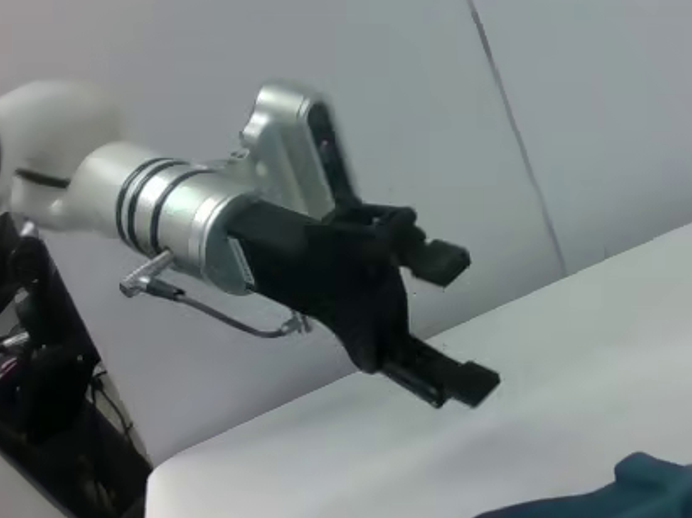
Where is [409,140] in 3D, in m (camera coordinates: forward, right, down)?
(0.867, 0.055, -0.102)

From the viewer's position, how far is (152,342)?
2.760ft

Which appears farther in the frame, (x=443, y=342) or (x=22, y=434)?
(x=22, y=434)

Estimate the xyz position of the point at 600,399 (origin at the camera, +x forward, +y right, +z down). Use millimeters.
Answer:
(620, 155, 86)

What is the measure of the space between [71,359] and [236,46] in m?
0.953

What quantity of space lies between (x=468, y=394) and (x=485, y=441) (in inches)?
3.88

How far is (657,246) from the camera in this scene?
0.828m

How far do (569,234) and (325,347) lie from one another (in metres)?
0.239

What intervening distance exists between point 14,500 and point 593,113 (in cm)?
132.3

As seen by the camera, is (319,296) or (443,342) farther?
(443,342)

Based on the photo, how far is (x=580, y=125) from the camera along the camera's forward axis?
34.75 inches

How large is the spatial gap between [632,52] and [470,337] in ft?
0.962

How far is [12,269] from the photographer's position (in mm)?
1654

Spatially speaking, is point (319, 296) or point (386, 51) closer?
point (319, 296)

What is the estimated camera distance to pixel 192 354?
0.848 metres

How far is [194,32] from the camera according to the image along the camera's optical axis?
81.8 cm

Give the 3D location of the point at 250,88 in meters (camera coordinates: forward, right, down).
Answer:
(0.835, -0.079, -0.140)

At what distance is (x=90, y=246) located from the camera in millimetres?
822

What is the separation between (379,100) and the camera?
2.809ft

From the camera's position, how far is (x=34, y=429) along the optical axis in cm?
174.3

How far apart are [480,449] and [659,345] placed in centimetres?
13.8

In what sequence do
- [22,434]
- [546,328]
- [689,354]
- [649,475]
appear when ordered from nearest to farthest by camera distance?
1. [649,475]
2. [689,354]
3. [546,328]
4. [22,434]

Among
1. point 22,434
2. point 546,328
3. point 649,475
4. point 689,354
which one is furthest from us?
point 22,434
